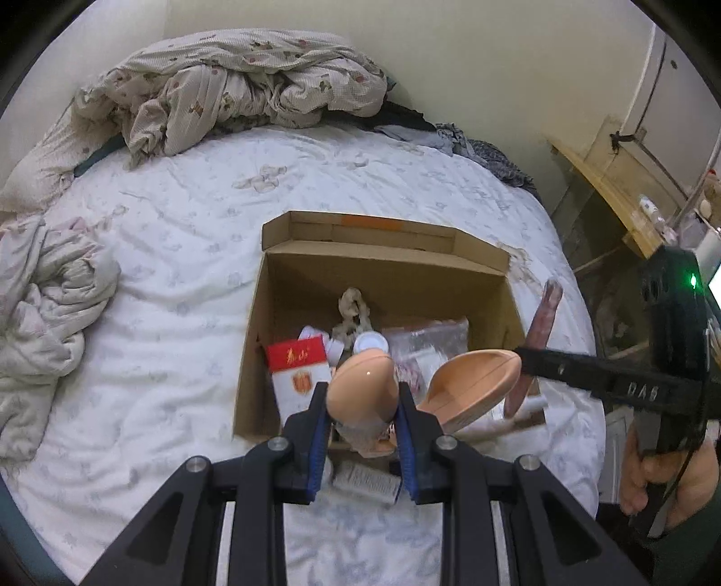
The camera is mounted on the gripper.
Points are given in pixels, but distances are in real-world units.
<question>How far are the point at (196, 288) and the point at (160, 127) from each other?</question>
<answer>73.9cm.</answer>
<question>Distance of the point at (160, 127) from the lens?</question>
<answer>55.6cm.</answer>
<question>Along the viewing direction, how far away is the point at (382, 112)?</question>
<answer>77.1cm.</answer>
<question>What is the depth value of the point at (546, 188)?</question>
<answer>85.1cm.</answer>
<question>Roughly how far is the point at (546, 188) from the point at (382, 112) in the actual scene?</question>
<answer>70.1cm.</answer>
<question>Kindly provide the distance between the point at (257, 373) and the point at (299, 514).</question>
<answer>14.7cm.</answer>
